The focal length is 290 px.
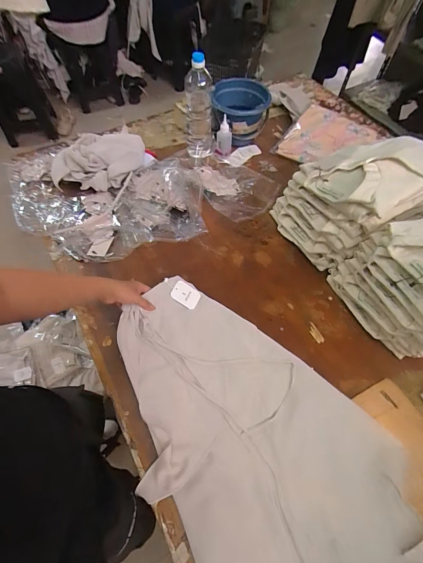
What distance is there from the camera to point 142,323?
0.66 m

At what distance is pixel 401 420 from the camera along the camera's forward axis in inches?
22.59

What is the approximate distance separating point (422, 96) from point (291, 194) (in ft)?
5.58

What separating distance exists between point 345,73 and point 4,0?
7.445ft

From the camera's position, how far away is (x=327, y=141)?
3.411 feet

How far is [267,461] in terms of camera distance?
1.664ft

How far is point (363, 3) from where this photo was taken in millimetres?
1738

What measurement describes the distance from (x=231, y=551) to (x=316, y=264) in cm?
64.6

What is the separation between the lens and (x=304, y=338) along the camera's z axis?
0.68 meters

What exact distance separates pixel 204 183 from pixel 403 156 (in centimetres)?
49.7

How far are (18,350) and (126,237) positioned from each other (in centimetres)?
81.7

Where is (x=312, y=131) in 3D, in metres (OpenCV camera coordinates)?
(0.346, -0.506, 1.067)

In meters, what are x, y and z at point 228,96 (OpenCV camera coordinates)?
(0.054, -0.622, 1.065)

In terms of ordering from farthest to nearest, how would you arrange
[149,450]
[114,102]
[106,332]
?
[114,102], [106,332], [149,450]

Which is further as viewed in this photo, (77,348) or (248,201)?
(77,348)

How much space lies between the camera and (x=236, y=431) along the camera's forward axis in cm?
54.6

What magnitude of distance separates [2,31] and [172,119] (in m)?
1.75

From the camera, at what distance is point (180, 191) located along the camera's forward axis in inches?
35.74

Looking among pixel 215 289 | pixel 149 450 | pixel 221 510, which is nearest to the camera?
pixel 221 510

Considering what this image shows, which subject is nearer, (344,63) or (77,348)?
(77,348)

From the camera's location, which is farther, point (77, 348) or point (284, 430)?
point (77, 348)

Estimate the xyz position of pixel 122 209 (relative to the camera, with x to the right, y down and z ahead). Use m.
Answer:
(-0.260, -0.201, 0.857)

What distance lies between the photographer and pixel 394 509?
46.9cm
